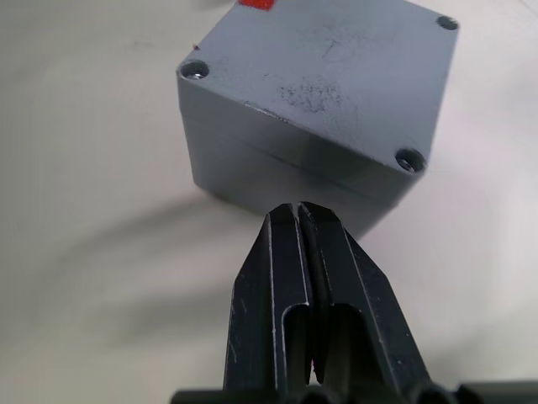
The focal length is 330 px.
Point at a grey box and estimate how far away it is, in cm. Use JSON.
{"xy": [311, 97], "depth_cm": 9.0}
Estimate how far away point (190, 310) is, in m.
0.111
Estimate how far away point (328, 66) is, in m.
0.097
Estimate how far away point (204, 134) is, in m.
0.103
